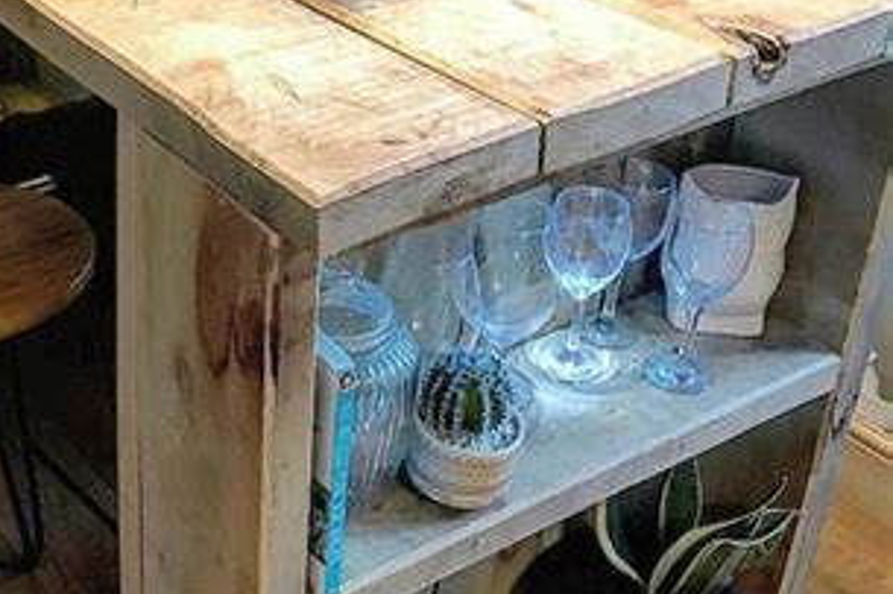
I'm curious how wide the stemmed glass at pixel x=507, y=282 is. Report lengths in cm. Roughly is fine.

Around 9 cm across.

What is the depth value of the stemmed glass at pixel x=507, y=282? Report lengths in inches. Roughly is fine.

Its depth is about 89 in.

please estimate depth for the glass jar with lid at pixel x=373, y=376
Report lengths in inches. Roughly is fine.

I'd say 82 in.

